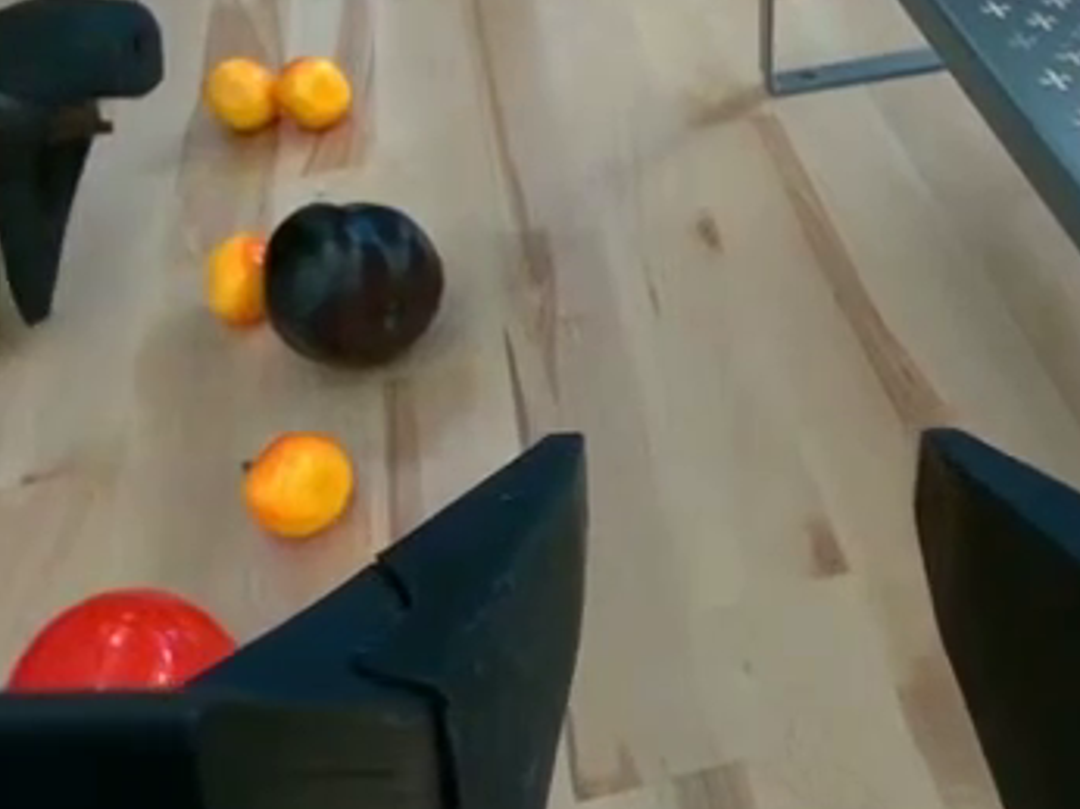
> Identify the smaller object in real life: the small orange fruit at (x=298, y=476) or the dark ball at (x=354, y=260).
the small orange fruit
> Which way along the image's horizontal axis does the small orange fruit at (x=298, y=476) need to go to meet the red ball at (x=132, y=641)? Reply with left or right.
left
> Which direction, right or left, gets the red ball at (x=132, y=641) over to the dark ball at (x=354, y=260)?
right
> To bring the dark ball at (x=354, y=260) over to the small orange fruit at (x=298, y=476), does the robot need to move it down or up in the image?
down
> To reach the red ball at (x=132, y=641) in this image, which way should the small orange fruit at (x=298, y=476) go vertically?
down
